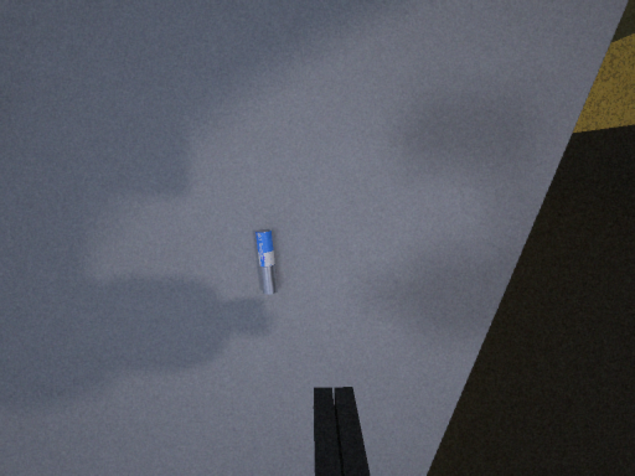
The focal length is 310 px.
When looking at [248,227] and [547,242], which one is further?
[547,242]

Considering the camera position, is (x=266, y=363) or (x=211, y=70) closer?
(x=211, y=70)

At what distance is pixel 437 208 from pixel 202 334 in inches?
7.52

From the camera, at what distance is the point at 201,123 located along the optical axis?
19.9 centimetres

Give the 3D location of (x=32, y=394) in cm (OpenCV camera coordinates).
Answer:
(-22.4, 12.3, 24.4)

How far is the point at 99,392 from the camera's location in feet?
0.798

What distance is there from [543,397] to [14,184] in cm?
77.1

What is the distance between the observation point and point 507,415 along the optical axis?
62.5 centimetres

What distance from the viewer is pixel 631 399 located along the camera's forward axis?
0.424m

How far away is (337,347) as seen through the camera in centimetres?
23.4

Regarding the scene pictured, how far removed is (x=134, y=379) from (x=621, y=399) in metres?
0.612

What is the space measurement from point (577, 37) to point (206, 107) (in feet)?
0.753

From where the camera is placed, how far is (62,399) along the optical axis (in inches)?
9.65

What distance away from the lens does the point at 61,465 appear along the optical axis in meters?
0.259

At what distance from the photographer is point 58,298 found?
0.226 m

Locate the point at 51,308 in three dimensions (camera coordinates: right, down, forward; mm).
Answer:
(-195, 51, 228)

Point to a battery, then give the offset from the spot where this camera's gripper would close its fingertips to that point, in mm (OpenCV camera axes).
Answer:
(267,262), offset (-40, -46, 86)
